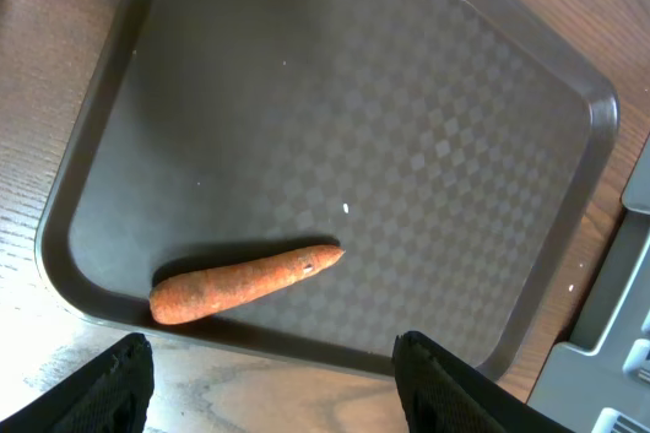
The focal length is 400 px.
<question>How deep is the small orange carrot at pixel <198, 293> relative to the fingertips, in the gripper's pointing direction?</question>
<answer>11.5 centimeters forward.</answer>
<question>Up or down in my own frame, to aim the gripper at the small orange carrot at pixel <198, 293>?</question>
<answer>Down.</answer>
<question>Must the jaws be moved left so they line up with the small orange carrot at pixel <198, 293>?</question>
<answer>Yes.</answer>
